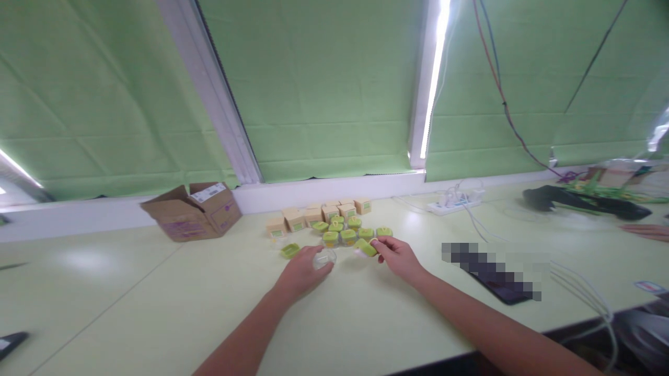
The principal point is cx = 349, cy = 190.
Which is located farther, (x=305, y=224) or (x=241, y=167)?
(x=241, y=167)

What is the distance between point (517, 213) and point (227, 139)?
1131 mm

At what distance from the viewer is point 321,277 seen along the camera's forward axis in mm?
361

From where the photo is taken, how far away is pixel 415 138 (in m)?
0.788

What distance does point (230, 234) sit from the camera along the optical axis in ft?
1.975

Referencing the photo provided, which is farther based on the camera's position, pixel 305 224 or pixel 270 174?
pixel 270 174

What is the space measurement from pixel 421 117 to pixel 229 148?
80.6 centimetres

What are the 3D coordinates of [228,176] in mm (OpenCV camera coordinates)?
(-543, -82, 765)

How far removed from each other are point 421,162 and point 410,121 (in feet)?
0.834

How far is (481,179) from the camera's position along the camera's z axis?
2.689 ft

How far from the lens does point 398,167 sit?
2.774 feet

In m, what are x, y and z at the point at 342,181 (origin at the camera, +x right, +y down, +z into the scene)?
(-0.029, -0.056, 0.771)

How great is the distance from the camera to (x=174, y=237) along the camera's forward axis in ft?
1.846

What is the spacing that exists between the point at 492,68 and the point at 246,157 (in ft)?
3.406

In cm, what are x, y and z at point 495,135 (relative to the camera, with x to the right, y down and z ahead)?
(65.5, -32.4, 76.3)

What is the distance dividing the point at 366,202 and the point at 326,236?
9.84 inches

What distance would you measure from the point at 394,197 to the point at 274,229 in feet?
1.758

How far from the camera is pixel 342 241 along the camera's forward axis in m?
0.477

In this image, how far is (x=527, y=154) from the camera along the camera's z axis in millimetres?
855

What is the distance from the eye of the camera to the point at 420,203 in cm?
69.4
